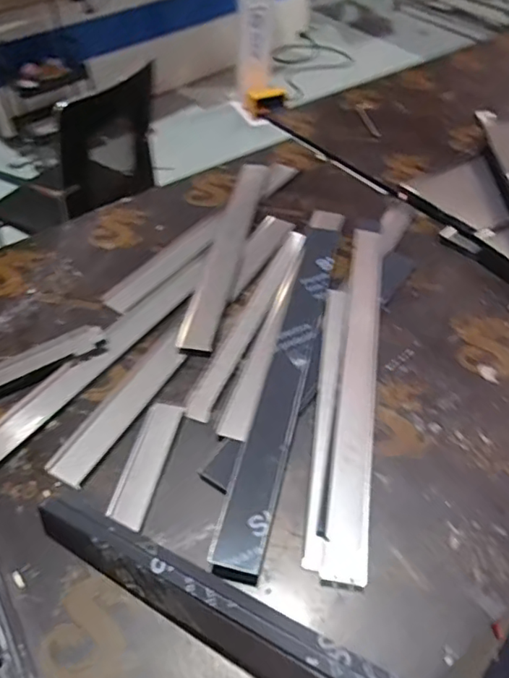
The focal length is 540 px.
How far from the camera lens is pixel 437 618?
727mm

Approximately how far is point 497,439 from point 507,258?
0.431m

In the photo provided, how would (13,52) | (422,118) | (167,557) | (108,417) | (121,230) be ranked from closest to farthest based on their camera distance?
(167,557) → (108,417) → (121,230) → (422,118) → (13,52)

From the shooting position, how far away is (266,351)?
101.5 cm

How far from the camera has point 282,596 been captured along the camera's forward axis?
75.8cm

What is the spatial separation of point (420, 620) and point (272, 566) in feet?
0.685

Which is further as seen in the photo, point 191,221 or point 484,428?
point 191,221

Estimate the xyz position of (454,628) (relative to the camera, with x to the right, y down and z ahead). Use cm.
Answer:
(26.4, 38.2, 71.8)

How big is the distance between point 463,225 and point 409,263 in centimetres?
17.9

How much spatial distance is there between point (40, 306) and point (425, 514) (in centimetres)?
83.0

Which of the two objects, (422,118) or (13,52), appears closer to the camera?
(422,118)

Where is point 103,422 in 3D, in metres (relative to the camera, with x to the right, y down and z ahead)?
(-0.266, 0.147, 0.956)

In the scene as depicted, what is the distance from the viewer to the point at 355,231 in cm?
120.9

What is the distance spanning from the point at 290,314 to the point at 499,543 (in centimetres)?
53.2

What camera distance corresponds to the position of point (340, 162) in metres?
1.525

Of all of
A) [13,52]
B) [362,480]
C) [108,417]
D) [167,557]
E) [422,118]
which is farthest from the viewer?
[13,52]

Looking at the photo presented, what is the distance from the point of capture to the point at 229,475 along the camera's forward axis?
0.861 meters

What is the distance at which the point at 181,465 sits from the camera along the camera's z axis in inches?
35.23

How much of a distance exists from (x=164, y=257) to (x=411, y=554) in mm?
791

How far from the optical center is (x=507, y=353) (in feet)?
3.384

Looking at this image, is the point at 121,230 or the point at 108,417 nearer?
the point at 108,417

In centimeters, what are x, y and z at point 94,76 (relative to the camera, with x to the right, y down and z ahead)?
(-74.8, -122.4, 254.3)

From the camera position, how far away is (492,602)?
73.7 cm
